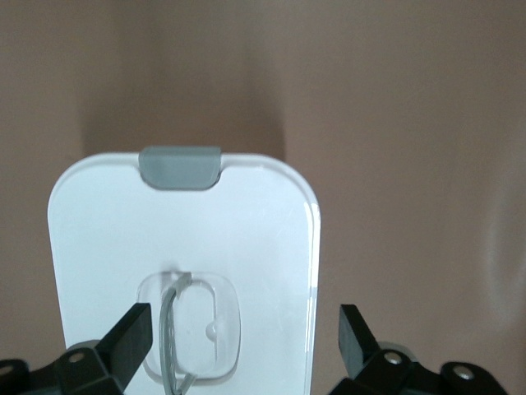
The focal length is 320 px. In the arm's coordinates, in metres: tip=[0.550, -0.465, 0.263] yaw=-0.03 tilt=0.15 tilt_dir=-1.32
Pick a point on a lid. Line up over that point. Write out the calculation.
Lid: pixel (140, 230)
Spot straight below the gripper: (248, 240)
Error right in the image ≈ -0.093 m
Error up in the image ≈ 0.011 m
Image right, in the arm's axes = (cos(yaw), sin(yaw)) = (cos(-0.03), sin(-0.03)) = (1.000, -0.030)
Image up, in the arm's axes = (-sin(yaw), cos(yaw)) = (0.030, 1.000)
Move = error right · image right + error up · image up = -0.093 · (1.000, -0.030) + 0.011 · (0.030, 1.000) = (-0.093, 0.014) m
New position = tip + move = (0.550, -0.465) + (-0.093, 0.014) = (0.457, -0.451) m
Distance to move = √((-0.093)² + 0.014²) = 0.094 m
Lined up before the move (within 0.02 m)? 0.094 ≥ 0.02, so no
